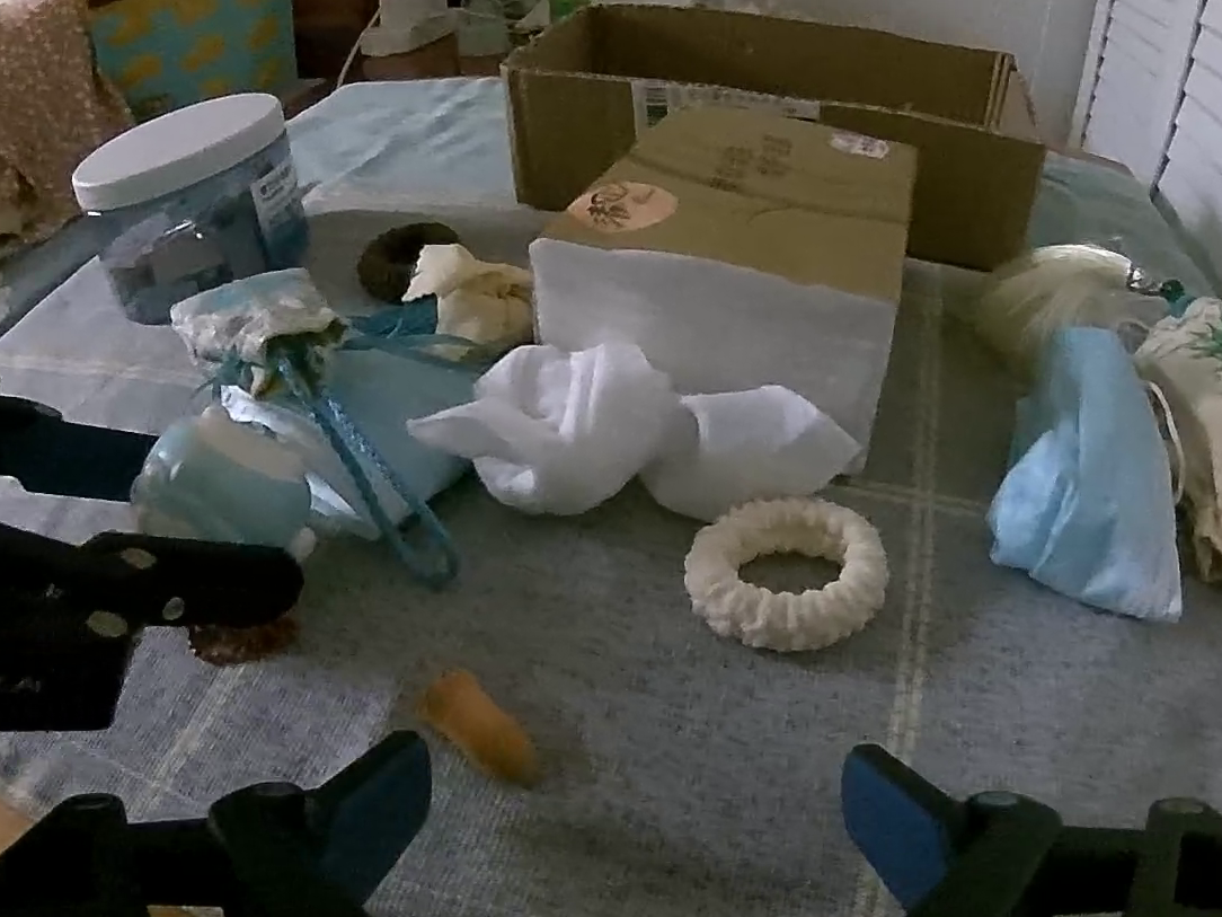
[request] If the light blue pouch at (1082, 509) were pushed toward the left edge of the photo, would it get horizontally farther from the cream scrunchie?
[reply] No.
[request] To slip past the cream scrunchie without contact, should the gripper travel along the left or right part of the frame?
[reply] Left.
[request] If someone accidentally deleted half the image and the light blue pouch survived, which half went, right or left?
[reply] Left.
